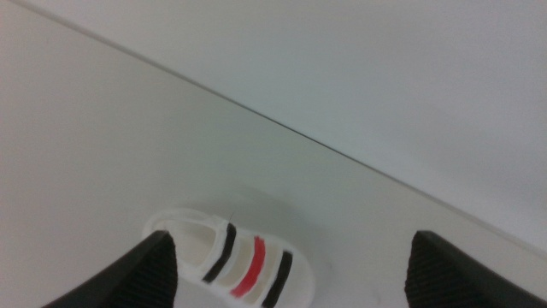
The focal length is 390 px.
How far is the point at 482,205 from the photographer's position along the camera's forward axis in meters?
0.30

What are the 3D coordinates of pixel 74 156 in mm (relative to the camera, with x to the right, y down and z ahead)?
(-161, 3, 314)

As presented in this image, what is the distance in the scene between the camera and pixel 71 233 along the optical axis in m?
0.30

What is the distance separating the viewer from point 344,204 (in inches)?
12.72

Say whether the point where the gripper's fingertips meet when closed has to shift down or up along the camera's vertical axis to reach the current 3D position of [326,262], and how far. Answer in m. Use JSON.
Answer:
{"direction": "down", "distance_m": 0.055}

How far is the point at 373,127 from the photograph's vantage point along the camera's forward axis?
10.92 inches

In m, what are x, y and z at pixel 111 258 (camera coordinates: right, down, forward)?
(-0.122, 0.079, 0.292)

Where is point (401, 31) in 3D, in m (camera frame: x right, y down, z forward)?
(0.065, -0.062, 0.198)

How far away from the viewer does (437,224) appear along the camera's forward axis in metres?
0.32

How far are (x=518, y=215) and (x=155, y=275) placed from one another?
0.28 meters

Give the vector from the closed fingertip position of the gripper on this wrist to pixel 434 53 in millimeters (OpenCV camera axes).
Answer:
(77, -83, 82)

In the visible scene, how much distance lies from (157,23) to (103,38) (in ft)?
0.29

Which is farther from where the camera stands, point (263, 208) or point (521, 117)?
point (263, 208)

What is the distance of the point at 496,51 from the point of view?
183 mm

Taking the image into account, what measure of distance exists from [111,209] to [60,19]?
0.599 feet

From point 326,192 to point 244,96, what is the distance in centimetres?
10.7

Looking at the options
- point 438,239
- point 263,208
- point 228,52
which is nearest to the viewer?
point 438,239

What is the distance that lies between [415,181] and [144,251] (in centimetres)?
26.5

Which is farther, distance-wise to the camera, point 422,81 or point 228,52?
point 228,52

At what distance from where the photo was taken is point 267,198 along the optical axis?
1.055 feet

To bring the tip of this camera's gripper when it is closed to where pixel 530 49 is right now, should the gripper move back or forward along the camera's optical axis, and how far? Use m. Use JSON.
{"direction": "forward", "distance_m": 0.055}

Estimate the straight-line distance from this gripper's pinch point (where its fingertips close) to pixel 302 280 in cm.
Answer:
19.5

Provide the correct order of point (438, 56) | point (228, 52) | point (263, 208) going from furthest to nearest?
point (263, 208) > point (228, 52) > point (438, 56)

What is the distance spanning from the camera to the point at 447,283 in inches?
3.72

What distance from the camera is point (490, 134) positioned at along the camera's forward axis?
0.23m

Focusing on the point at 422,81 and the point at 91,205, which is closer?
the point at 422,81
